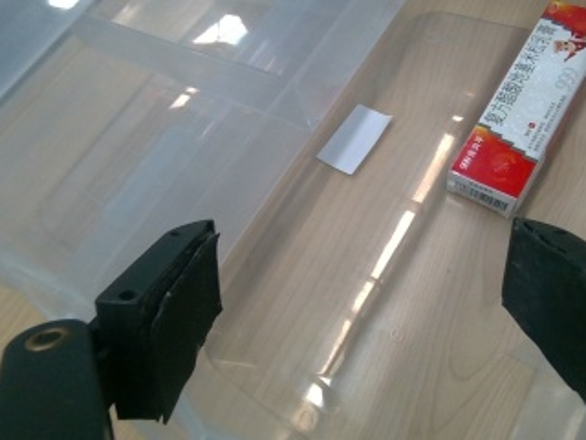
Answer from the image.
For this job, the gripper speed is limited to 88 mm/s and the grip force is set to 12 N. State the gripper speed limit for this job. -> 88 mm/s
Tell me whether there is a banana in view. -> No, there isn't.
Judge whether the label at (354, 138) lies more than 30 inches away from the camera. Return a boolean. -> false
Report the point-to-point distance between the point at (209, 391) and the point at (458, 420). (in inches) A rough figure will do. Say it as you would aloud. -> five inches
Based on this photo, what's the distance between the spot at (533, 105) and the label at (354, 138) in inches? A rough figure will do. Say it as you would aloud. -> four inches
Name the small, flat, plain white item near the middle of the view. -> A slip of paper
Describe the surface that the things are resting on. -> They are on a light, wood-grained surface.
